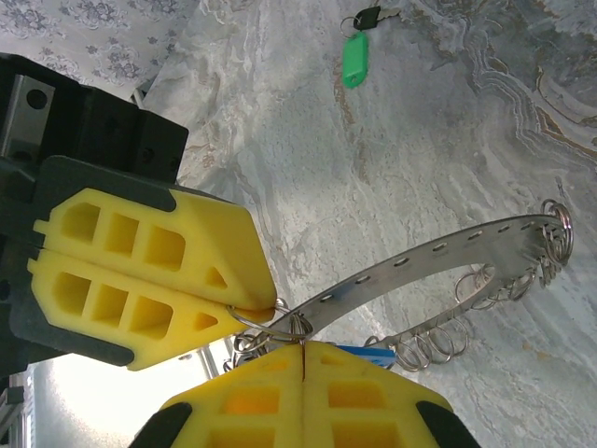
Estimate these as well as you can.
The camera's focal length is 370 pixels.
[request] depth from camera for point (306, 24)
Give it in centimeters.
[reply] Approximately 34.6 cm.
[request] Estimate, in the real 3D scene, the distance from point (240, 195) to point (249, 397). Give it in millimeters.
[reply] Approximately 297 mm.
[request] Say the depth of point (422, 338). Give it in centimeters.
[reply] Approximately 21.7 cm.
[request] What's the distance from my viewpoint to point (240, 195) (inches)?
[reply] Approximately 14.1 in.
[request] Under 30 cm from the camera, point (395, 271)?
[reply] Yes.
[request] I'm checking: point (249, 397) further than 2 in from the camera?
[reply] Yes.
